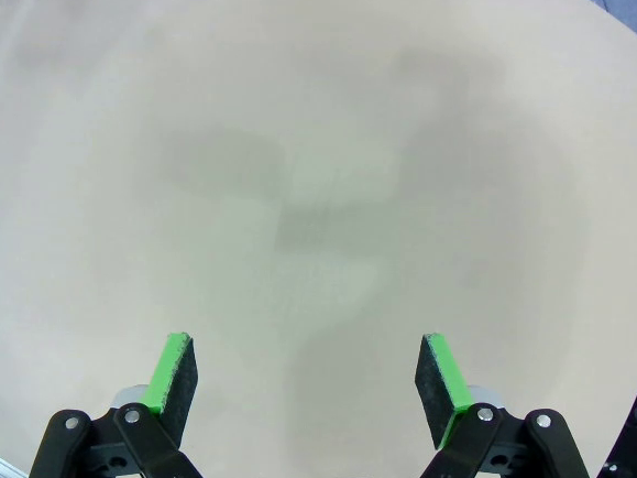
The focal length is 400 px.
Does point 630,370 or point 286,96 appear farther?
point 630,370

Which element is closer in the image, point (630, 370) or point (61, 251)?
point (61, 251)

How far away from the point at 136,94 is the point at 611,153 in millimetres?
383

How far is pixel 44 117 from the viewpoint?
0.811 ft

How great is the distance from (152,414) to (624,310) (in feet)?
1.215

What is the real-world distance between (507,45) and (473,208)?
0.447 feet

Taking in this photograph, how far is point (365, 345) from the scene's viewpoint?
26.5 cm

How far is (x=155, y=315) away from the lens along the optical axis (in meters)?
0.257

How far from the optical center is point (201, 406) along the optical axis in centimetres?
26.2

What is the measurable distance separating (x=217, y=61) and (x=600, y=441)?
477 millimetres

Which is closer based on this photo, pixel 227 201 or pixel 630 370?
pixel 227 201

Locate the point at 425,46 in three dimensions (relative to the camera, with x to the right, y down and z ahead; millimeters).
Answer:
(78, -140, 259)

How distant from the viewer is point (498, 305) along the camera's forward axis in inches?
10.60

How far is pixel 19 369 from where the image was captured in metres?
0.253

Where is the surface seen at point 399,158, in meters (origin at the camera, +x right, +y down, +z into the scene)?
(0.055, -0.055, 0.261)

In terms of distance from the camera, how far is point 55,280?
25.2 cm

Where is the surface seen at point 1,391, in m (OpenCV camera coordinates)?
(-0.282, 0.135, 0.253)

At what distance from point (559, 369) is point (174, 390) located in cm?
30.5

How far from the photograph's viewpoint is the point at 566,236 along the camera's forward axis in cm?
27.0

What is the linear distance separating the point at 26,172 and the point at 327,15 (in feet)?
0.847

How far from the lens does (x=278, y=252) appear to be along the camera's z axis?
0.260 meters
